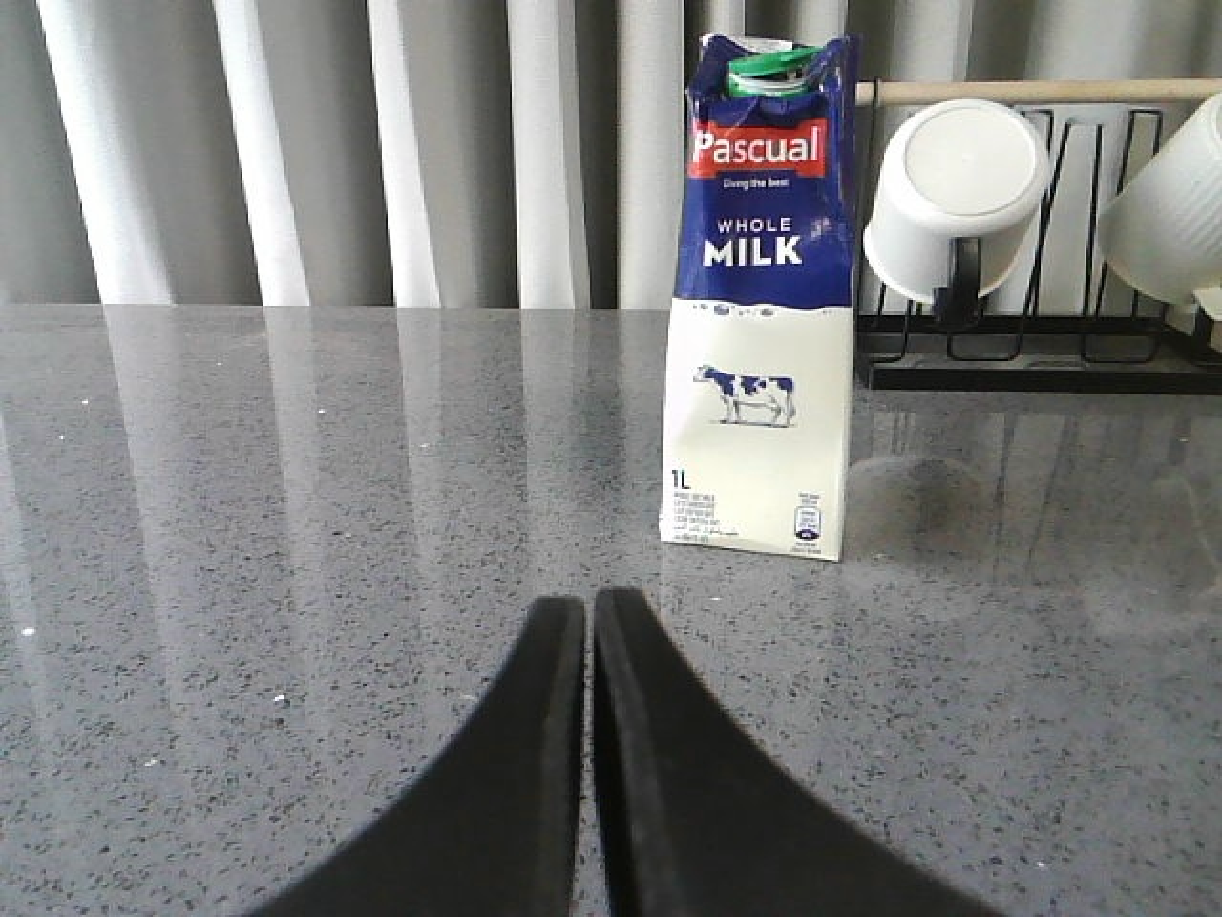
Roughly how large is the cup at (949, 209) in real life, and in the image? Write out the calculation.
Actual size ≈ 11.7 cm
Endpoints: (914, 298), (992, 103)
Size in pixels = √((992 − 914)² + (298 − 103)²) = 210 px
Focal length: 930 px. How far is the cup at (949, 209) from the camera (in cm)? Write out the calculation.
Depth = focal length × actual size ÷ size in pixels = 930 × 11.7 ÷ 210 = 51.8 cm
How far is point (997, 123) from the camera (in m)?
0.521
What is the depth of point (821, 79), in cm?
33.5
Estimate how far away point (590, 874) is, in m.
0.234
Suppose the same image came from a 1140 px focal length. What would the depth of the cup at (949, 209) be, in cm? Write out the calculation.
Depth = focal length × actual size ÷ size in pixels = 1140 × 11.7 ÷ 210 = 63.5 cm
